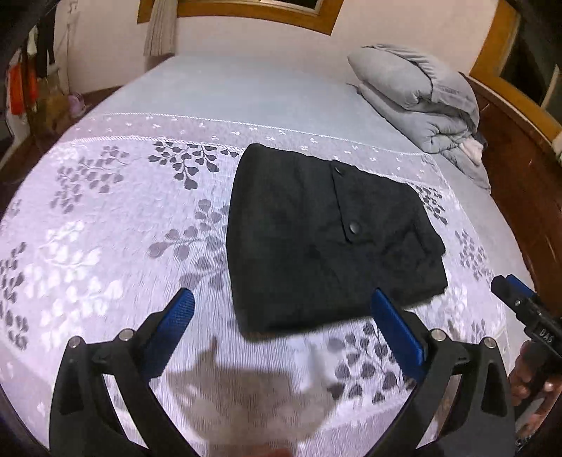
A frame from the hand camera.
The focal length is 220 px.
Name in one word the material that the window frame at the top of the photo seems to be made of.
Wood

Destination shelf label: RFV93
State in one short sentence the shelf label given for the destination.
The destination shelf label is RFV93.

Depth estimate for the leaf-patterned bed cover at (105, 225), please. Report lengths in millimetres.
The camera is 238 mm from the leaf-patterned bed cover at (105, 225).

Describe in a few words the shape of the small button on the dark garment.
Small and round

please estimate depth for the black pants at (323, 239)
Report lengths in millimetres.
It's about 228 mm away.

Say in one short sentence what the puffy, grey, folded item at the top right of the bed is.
It looks like a folded quilt or blanket.

